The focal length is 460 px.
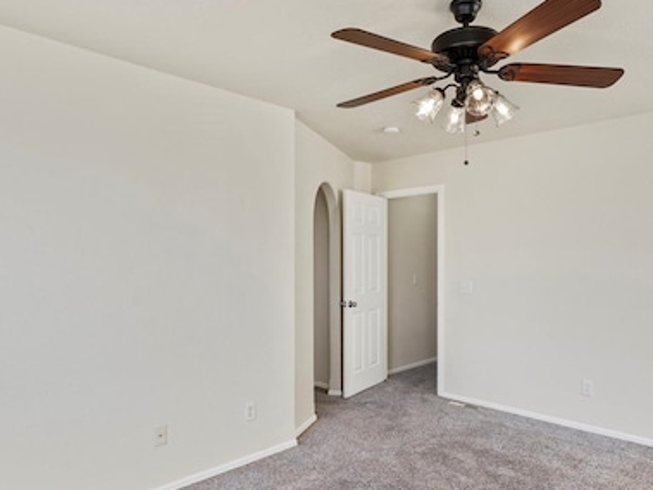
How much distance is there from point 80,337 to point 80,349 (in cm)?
6

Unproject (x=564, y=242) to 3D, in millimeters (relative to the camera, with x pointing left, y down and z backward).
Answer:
(-1920, -14, -3572)

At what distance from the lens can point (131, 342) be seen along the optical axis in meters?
2.61

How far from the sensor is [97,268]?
2.53m

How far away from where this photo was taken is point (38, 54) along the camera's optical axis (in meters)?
2.42

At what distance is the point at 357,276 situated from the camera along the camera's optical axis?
4.43m

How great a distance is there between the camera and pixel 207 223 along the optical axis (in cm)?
296

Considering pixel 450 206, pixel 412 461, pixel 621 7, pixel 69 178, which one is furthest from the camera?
pixel 450 206

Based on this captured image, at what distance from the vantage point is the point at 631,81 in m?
2.67

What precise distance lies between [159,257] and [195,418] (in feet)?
3.25

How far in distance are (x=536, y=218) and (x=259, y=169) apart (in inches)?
89.4

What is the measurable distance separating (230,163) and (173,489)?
6.55 ft

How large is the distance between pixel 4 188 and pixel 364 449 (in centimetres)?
255

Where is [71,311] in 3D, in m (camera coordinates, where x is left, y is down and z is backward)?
(1.26, 0.35, -2.43)

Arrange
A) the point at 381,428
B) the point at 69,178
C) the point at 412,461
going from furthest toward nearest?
1. the point at 381,428
2. the point at 412,461
3. the point at 69,178

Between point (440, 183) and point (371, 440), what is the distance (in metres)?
2.43

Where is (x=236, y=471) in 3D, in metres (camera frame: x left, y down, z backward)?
(0.56, 1.44, -2.88)

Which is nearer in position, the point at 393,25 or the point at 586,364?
the point at 393,25

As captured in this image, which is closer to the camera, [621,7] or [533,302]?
[621,7]

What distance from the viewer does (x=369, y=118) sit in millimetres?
3437

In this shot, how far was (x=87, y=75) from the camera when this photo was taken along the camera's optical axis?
101 inches

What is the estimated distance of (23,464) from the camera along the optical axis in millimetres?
2243
